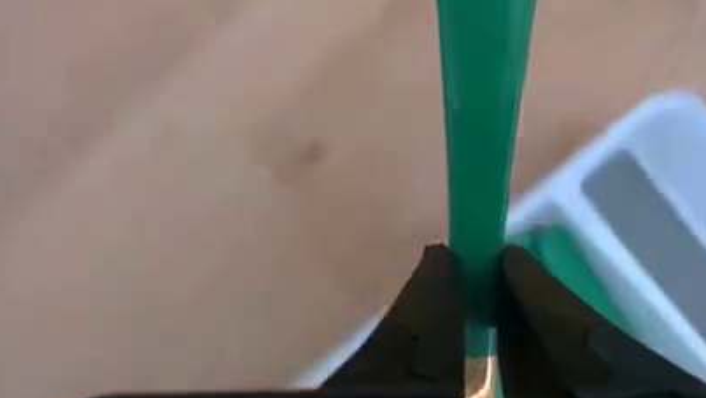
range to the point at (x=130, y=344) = 26 cm
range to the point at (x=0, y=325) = 26 cm
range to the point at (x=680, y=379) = 6 cm
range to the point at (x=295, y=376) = 26 cm
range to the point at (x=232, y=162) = 27 cm
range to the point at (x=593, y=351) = 7 cm
